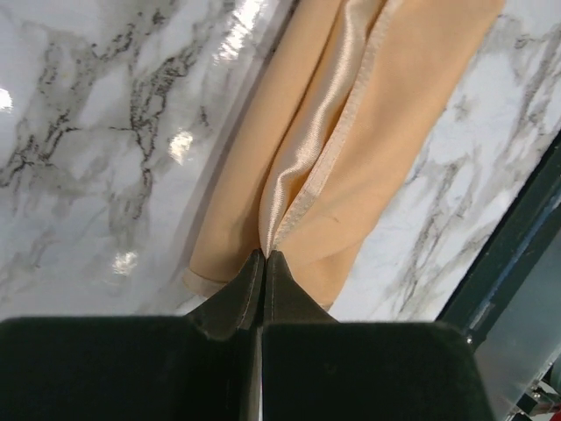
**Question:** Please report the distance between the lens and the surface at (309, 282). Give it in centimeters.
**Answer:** The depth is 17.7 cm.

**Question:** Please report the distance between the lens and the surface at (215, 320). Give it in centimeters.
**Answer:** The depth is 7.5 cm.

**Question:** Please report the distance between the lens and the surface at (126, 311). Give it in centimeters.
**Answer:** The depth is 15.1 cm.

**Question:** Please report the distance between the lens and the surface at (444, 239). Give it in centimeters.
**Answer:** The depth is 27.1 cm.

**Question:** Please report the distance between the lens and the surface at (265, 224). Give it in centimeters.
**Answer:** The depth is 14.3 cm.

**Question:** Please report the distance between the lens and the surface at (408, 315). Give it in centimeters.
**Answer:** The depth is 29.2 cm.

